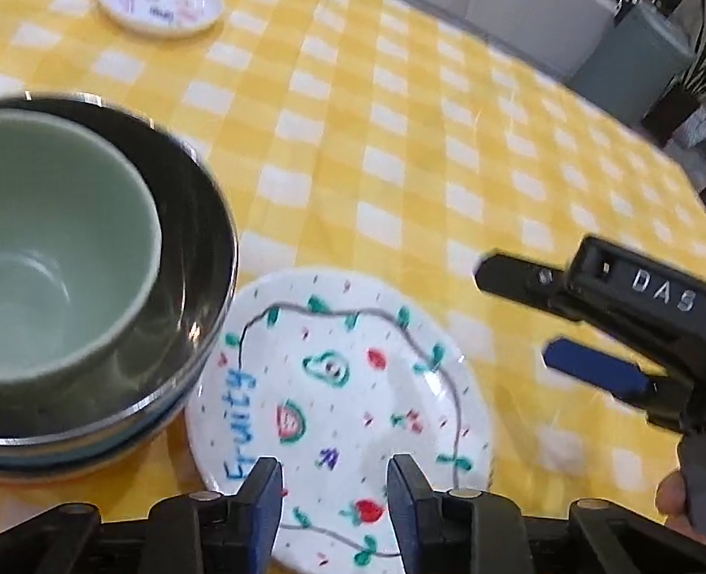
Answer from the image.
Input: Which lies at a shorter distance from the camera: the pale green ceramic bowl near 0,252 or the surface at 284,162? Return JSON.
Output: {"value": "pale green ceramic bowl near 0,252"}
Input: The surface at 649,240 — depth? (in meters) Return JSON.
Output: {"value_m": 0.494}
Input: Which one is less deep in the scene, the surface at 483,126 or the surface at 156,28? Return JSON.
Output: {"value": "surface at 156,28"}
